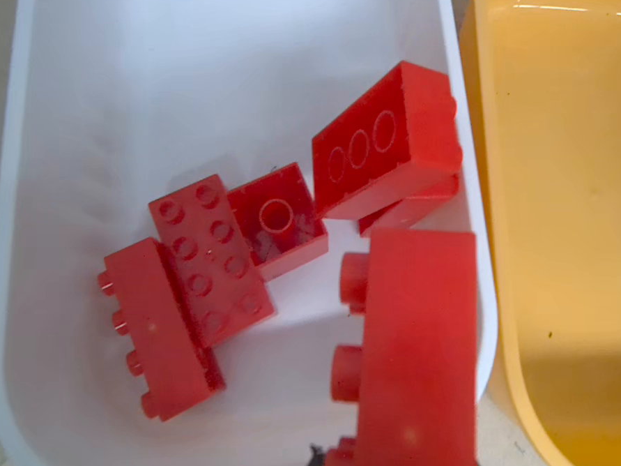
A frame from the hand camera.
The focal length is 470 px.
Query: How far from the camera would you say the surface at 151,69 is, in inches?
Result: Estimated at 9.8 inches.
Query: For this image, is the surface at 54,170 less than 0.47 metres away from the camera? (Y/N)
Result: Y
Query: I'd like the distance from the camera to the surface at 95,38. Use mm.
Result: The camera is 229 millimetres from the surface at 95,38.
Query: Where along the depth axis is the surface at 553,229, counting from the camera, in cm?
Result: I'd say 22.5 centimetres.
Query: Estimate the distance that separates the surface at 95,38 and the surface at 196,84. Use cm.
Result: Approximately 4.6 centimetres.
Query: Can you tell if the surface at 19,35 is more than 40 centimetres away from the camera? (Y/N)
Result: N
